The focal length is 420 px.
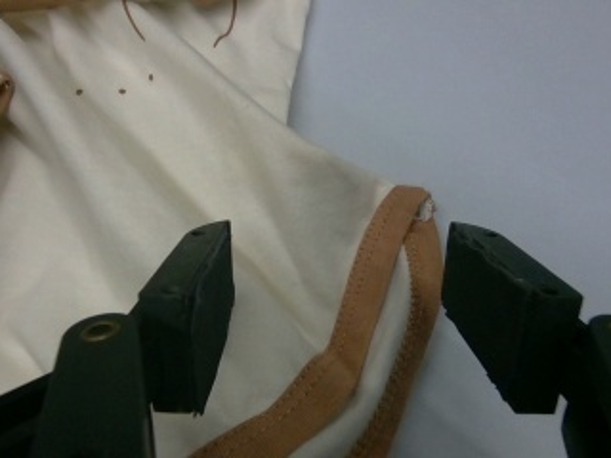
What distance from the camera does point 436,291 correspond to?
10.7 cm

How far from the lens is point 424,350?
0.340 ft

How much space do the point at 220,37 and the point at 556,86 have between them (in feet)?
0.443

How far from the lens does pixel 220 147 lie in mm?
138

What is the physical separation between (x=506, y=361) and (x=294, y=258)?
0.061 metres

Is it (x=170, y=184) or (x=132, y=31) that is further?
(x=132, y=31)

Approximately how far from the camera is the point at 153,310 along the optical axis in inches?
2.64

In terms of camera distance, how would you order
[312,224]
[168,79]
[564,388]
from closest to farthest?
1. [564,388]
2. [312,224]
3. [168,79]

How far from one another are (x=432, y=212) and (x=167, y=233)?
7.8 cm

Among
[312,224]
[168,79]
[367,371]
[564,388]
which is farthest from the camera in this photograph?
[168,79]

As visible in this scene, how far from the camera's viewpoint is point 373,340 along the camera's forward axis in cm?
10.0

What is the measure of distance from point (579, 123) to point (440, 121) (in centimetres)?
5.1

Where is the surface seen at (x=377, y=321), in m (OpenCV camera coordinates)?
(0.018, 0.023, 0.102)

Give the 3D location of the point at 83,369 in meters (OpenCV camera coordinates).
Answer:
(-0.031, 0.020, 0.057)

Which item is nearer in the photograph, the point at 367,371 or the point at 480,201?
the point at 367,371

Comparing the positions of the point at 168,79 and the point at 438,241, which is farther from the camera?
the point at 168,79

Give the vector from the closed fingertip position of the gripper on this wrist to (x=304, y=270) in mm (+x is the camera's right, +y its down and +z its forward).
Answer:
(-9, 5, 2)

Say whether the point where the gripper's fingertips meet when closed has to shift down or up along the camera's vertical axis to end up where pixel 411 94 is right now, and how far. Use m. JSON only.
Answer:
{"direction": "up", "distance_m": 0.058}

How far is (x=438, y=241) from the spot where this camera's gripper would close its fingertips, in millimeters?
29

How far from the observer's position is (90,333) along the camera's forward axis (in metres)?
0.065

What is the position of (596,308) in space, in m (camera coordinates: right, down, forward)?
(0.089, 0.024, 0.126)

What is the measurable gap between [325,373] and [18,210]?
10.9 cm

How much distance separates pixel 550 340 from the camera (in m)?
0.068

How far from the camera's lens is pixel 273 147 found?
0.429 ft

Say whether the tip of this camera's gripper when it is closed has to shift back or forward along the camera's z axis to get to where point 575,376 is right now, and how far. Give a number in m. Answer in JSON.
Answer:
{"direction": "back", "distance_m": 0.046}

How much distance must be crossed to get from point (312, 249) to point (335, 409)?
4.3cm

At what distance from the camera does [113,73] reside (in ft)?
0.511
